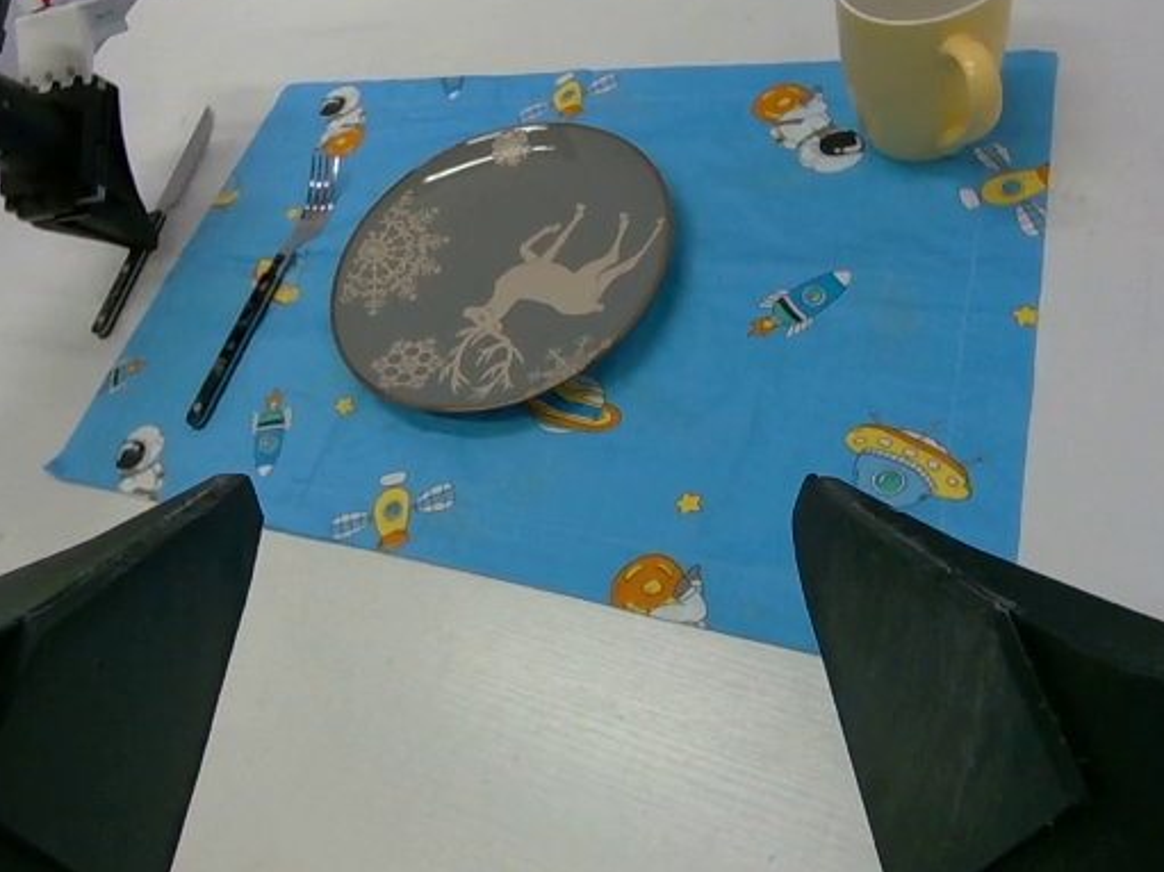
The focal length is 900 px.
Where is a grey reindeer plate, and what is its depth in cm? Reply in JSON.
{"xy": [511, 258], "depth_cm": 53.7}
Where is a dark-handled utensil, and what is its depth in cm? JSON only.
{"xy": [324, 167], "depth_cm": 65.9}
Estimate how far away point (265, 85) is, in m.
0.752
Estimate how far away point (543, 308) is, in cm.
50.6
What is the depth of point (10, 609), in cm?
8.7
